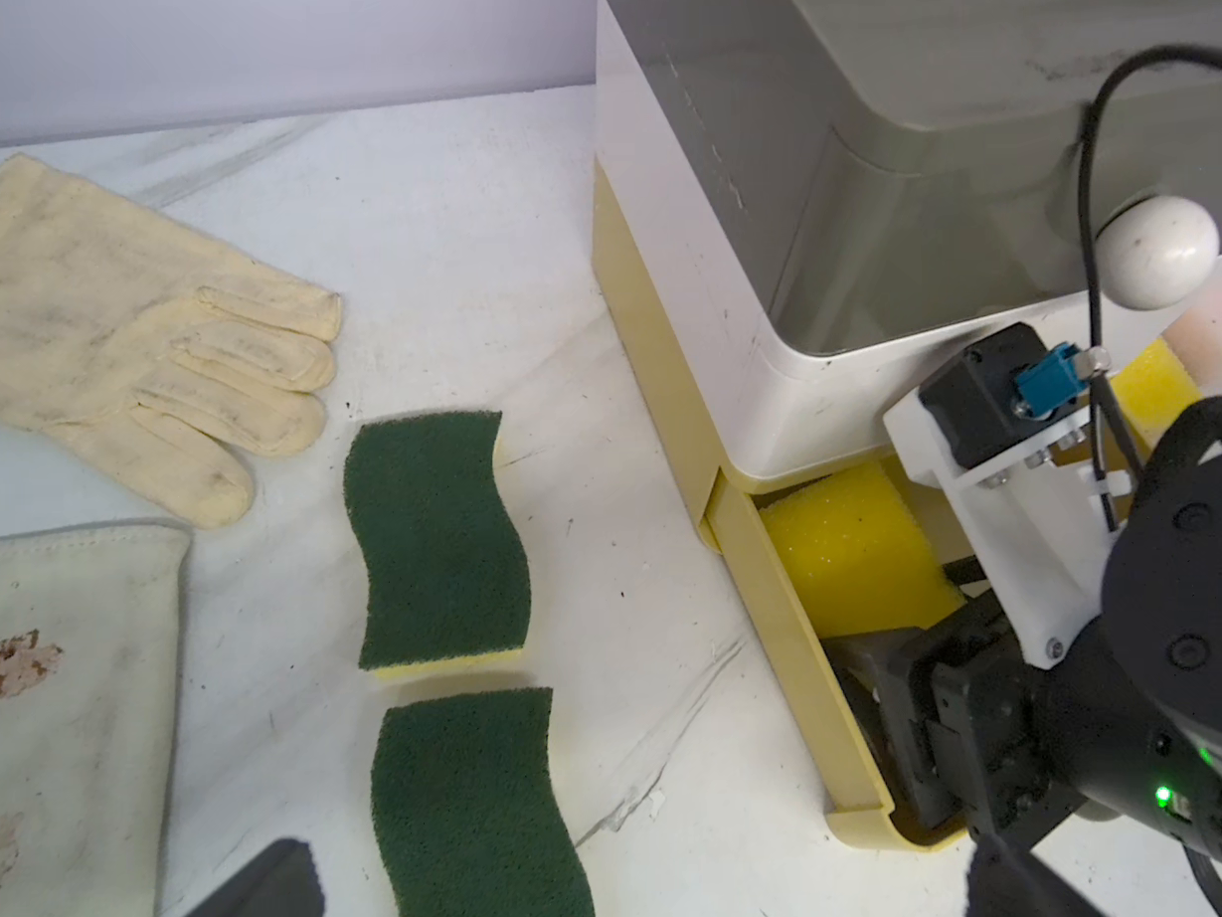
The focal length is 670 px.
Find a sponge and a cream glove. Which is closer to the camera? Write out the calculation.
Sponge: pixel (471, 836), depth ≈ 25.1 cm
Cream glove: pixel (54, 305), depth ≈ 35.2 cm
Comparison: 25.1 < 35.2
Closer to the camera: sponge
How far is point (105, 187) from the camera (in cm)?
39.9
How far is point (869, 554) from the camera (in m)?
0.31
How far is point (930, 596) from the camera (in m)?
0.31
